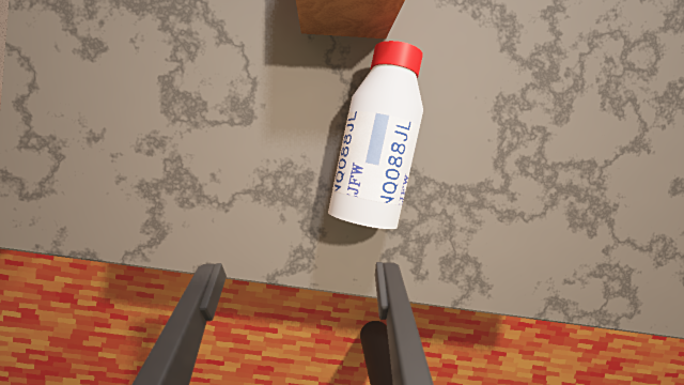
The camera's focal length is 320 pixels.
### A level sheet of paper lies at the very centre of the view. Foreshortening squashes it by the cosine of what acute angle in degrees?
6

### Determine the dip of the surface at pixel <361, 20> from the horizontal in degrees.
90

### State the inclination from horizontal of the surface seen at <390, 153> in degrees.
11

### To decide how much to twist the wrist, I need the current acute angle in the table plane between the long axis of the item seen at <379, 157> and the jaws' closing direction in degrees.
78

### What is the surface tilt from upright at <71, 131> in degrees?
90

